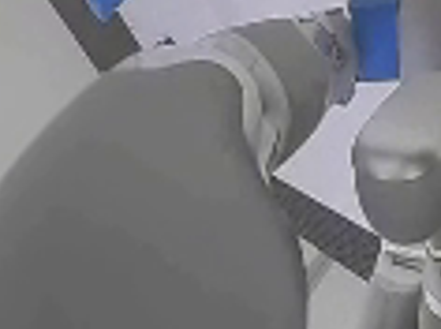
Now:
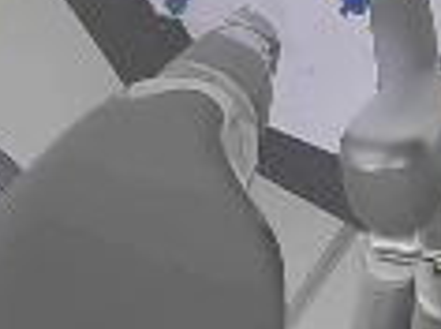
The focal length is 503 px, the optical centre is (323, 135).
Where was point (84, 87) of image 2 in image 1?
[75, 87]
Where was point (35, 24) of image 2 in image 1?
[28, 22]
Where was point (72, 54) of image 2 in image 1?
[65, 53]
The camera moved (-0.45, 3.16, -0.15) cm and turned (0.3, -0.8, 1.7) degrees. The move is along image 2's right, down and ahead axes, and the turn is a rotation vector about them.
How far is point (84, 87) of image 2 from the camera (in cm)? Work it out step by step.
Same point in image 1: (75, 87)
Lens distortion: too large to triangulate
Estimated depth ≈ 148.9 cm
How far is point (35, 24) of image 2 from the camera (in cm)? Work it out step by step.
Same point in image 1: (28, 22)
Lens distortion: too large to triangulate
Estimated depth ≈ 134.8 cm
